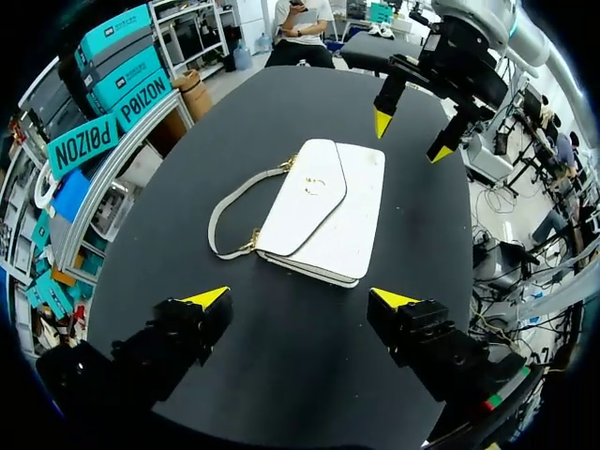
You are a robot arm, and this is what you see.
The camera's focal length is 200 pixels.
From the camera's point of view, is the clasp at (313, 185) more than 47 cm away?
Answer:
no
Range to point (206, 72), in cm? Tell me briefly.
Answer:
Measured from the camera, point (206, 72) is 246.4 cm away.
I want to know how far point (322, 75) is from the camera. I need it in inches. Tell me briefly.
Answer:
Seen from the camera, point (322, 75) lies at a depth of 21.1 in.
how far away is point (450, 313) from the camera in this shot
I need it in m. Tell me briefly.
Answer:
From the lens, point (450, 313) is about 0.209 m away.
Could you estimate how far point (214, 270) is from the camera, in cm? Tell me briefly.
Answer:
The distance between the lens and point (214, 270) is 26.6 cm.
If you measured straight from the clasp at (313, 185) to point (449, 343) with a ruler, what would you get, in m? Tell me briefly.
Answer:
The 3D distance between the clasp at (313, 185) and point (449, 343) comes to 0.230 m.
